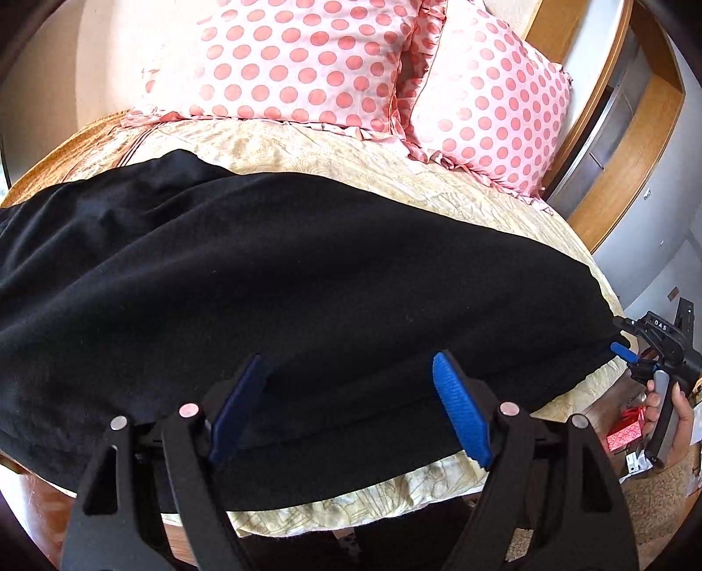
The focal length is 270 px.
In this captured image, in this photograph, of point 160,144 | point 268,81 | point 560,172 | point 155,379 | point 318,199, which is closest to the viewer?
point 155,379

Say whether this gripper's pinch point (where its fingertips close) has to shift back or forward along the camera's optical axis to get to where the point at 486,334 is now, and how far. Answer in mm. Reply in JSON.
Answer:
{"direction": "forward", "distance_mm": 35}

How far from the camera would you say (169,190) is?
0.574 feet

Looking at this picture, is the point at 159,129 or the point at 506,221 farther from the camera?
the point at 506,221

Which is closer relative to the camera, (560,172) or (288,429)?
(288,429)

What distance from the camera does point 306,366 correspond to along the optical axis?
121 mm

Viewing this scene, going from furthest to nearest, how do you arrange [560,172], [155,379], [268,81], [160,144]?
[560,172]
[268,81]
[160,144]
[155,379]

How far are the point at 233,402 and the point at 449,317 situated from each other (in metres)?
0.134

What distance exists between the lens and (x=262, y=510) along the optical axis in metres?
0.089

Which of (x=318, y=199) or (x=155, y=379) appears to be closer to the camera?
(x=155, y=379)

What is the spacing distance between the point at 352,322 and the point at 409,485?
0.098 meters

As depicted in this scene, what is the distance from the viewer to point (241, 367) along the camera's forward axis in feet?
0.317

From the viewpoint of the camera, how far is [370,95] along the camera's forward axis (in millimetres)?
374

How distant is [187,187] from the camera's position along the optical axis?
18.1 cm

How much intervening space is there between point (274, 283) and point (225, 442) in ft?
0.276

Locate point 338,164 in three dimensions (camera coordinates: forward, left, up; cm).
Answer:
(31.8, 1.5, 15.5)

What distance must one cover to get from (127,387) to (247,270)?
0.087m

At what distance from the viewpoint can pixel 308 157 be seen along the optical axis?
1.019 feet

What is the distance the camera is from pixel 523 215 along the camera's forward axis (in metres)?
0.452

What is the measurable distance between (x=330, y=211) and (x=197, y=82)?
0.368m

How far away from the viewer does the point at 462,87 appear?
0.369 meters

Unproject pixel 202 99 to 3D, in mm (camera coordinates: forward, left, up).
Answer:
(309, 237, 301)

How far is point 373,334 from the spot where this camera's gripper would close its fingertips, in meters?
0.017

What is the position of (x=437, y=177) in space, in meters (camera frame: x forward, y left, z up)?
(0.397, -0.141, 0.177)

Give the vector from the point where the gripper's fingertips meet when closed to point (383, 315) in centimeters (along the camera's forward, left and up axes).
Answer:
(1.6, -1.8, 2.0)

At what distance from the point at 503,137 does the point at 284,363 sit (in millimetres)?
562

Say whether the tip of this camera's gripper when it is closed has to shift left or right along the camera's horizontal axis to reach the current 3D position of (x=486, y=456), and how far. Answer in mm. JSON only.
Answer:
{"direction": "right", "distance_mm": 40}
